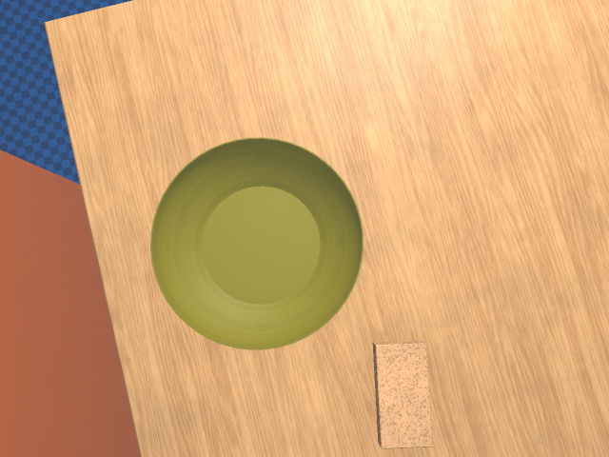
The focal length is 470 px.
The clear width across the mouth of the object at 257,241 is 19 cm.
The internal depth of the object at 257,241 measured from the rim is 4 cm.
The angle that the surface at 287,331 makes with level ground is 52°.
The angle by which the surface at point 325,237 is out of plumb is 53°.
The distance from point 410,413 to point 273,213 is 23 cm.
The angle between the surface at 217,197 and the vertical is 55°.
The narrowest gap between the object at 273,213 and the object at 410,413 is 6 cm.
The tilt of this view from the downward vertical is 6°.
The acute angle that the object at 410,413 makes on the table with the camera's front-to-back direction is 5°.
